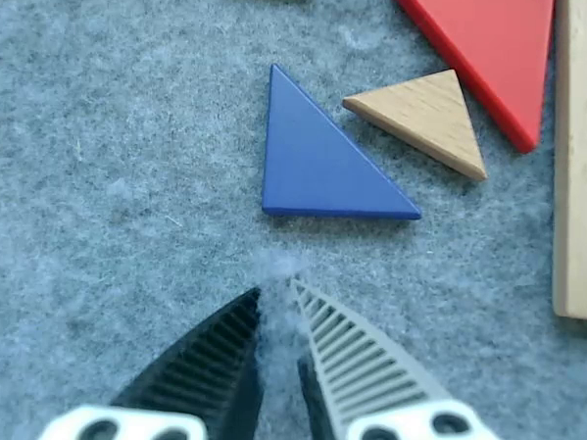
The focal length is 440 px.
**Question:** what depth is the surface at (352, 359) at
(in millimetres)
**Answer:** 96 mm

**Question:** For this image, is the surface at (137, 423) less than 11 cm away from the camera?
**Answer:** yep

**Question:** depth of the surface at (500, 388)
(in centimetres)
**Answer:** 12.4 cm

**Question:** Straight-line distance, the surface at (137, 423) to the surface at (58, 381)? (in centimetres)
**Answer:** 7.5 cm

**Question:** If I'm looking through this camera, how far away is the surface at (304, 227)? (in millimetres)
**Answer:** 132 mm

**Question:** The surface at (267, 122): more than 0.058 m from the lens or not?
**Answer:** yep

